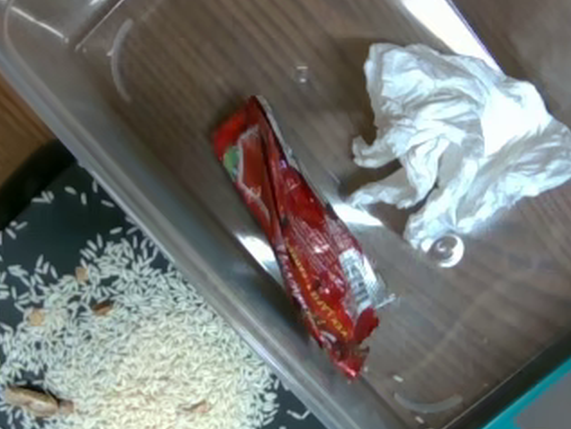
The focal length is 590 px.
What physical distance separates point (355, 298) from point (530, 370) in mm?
115

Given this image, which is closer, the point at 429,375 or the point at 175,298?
the point at 175,298

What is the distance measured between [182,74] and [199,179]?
2.03 inches

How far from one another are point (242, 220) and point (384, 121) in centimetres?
9.0

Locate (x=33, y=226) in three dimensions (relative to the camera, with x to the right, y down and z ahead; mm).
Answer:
(-127, 6, 285)

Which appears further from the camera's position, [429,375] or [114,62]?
[429,375]

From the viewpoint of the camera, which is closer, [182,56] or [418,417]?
[182,56]

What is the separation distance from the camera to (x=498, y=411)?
33.1 cm

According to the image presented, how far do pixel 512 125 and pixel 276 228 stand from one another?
0.385ft

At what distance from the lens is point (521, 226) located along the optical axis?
1.068 ft

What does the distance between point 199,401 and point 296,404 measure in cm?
5.4

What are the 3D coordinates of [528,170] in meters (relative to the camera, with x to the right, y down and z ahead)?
(0.110, -0.020, 0.279)

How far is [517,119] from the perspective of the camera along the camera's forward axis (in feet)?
0.921

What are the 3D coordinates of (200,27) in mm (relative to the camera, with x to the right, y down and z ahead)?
(-42, -90, 285)

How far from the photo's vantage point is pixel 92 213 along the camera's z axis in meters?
0.288

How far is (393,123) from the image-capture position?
24.8 cm

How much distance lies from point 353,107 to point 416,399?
16.6 cm

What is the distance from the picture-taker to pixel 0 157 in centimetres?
28.1

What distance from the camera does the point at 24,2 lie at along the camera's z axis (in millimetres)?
217

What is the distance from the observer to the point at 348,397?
264mm

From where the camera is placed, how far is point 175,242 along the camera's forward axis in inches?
8.07
